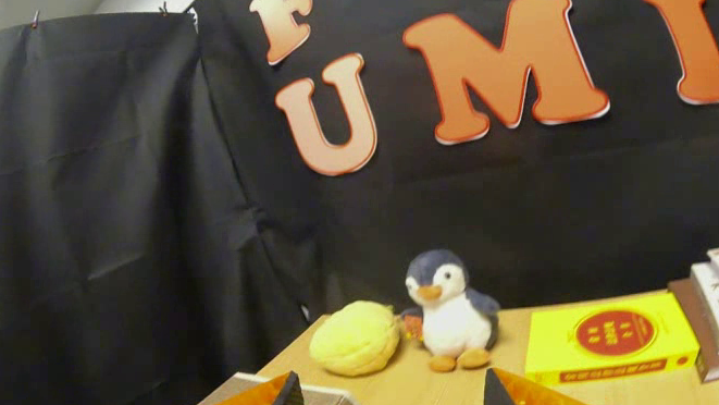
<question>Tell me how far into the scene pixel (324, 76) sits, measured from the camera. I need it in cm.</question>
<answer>92.3cm</answer>
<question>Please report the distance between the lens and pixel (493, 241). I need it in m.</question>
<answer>0.768m</answer>
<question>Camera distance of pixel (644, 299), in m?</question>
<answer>0.436m</answer>
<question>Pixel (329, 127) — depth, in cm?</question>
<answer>96.5cm</answer>
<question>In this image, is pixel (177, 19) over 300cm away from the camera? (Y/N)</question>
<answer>N</answer>
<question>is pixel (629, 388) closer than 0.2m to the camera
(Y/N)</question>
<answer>N</answer>
